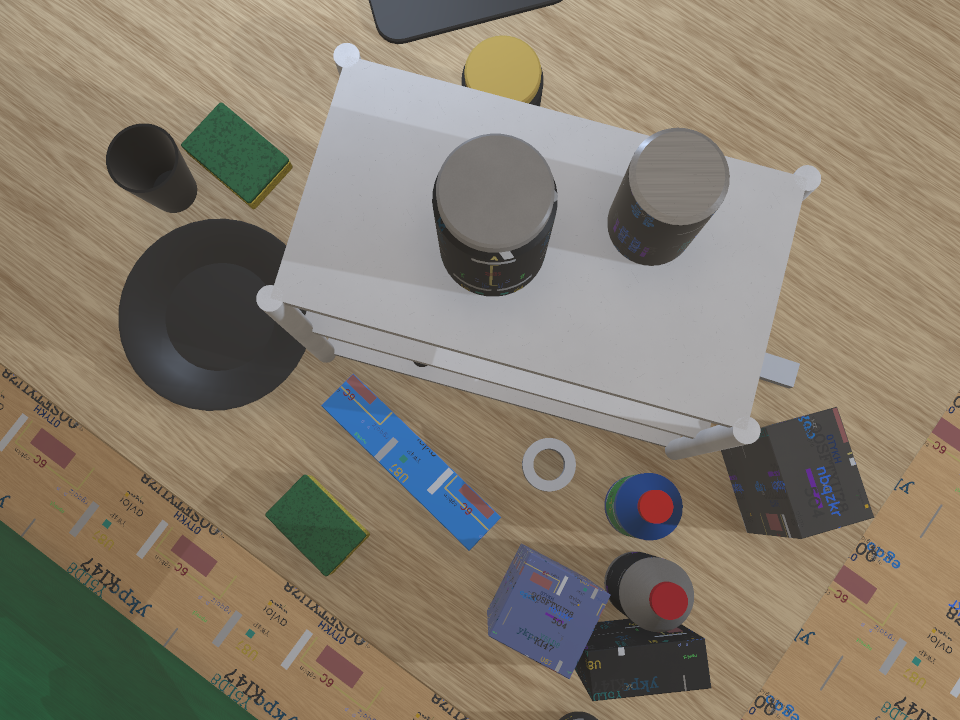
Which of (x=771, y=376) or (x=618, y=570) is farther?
(x=771, y=376)

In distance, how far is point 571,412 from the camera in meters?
1.024

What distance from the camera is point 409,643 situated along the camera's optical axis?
3.292 feet

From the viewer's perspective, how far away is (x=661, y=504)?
0.897 metres

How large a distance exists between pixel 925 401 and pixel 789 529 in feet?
0.900

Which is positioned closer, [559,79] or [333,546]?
[333,546]

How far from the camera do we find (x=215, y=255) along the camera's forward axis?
105.3cm

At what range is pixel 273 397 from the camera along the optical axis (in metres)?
1.039

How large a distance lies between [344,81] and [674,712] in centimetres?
67.3

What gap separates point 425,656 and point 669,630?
10.18 inches

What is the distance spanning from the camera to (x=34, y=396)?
1643 millimetres

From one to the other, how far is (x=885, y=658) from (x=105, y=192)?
4.353 ft

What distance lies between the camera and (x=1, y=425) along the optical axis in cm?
163.7

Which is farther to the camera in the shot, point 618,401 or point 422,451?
point 422,451

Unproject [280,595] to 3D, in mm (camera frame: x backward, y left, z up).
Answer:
(-1598, 317, -375)

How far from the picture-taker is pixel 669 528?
3.036 feet

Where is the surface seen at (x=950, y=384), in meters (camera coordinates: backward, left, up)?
(-1.039, -0.487, -0.025)
